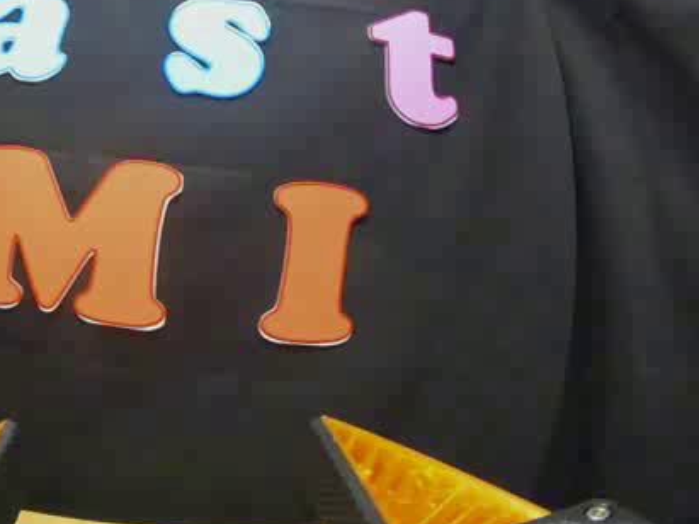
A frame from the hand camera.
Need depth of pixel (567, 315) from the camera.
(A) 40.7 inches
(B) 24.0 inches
(A)
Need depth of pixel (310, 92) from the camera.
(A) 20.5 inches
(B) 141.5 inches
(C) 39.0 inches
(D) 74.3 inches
(C)
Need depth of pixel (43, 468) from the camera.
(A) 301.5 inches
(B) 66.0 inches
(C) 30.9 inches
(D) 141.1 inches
(C)
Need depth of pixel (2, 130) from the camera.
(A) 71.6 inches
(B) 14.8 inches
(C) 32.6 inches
(C)
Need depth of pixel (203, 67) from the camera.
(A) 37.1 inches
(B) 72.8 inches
(A)
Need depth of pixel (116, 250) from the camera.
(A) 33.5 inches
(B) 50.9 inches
(A)
